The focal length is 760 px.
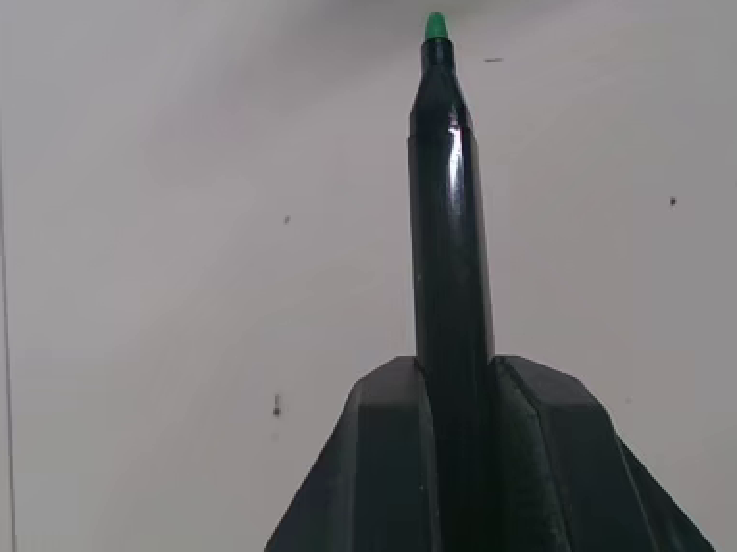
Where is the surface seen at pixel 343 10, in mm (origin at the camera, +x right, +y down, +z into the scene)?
(-8, -92, 268)

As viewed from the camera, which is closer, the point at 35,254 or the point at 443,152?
the point at 443,152

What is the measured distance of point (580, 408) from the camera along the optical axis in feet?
0.245

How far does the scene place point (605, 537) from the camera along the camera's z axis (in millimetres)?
62

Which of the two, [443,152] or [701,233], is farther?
[701,233]

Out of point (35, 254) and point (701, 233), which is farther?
point (35, 254)

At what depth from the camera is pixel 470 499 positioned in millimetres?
82

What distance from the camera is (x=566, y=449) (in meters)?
0.069

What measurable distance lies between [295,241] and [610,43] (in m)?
0.105

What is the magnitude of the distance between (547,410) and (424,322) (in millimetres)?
25

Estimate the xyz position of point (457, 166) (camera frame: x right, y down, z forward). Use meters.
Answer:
(0.012, -0.015, 0.103)

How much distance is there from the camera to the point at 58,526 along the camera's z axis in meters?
0.231

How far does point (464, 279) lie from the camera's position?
3.78 inches

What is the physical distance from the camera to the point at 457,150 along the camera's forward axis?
10.4 centimetres

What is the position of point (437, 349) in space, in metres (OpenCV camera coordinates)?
(0.008, 0.009, 0.092)

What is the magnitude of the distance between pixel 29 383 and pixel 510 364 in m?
0.225

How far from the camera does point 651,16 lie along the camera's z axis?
20.6 centimetres

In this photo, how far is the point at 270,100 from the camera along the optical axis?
0.870 ft

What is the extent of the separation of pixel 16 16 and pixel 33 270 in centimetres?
17.9

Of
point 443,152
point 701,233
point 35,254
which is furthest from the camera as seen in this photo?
point 35,254

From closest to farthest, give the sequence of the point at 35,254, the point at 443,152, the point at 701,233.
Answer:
the point at 443,152
the point at 701,233
the point at 35,254

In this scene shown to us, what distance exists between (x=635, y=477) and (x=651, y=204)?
12.7 centimetres

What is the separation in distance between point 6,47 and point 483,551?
396 millimetres
